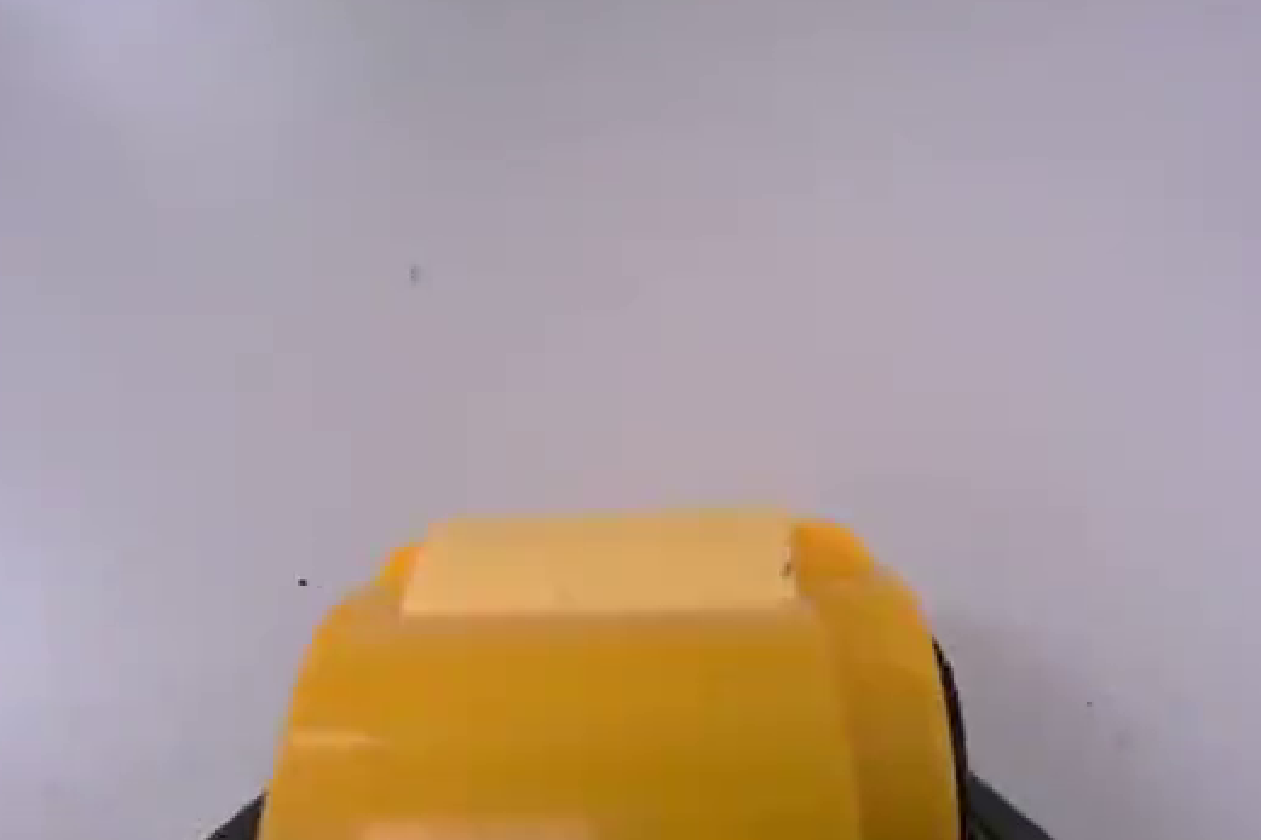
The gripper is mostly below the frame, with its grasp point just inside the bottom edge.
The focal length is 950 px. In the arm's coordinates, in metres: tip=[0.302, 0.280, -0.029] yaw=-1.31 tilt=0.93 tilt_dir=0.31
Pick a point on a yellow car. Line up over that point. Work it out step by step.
Yellow car: pixel (574, 734)
Going straight down, the gripper lands at: (631, 828)
Offset right in the image ~ -0.001 m
Offset up in the image ~ 0.001 m
Image right, in the arm's axes = (cos(yaw), sin(yaw)) = (cos(-1.31), sin(-1.31)) = (0.258, -0.966)
Image up, in the arm's axes = (-sin(yaw), cos(yaw)) = (0.966, 0.258)
Move = offset right * image right + offset up * image up = -0.001 * (0.258, -0.966) + 0.001 * (0.966, 0.258) = (0.001, 0.001) m
Target = tip + move = (0.302, 0.280) + (0.001, 0.001) = (0.303, 0.281) m
Length of the move = sqrt(0.001**2 + 0.001**2) = 0.001 m
Lined up to begin with (within 0.02 m)? 0.001 < 0.02, so yes
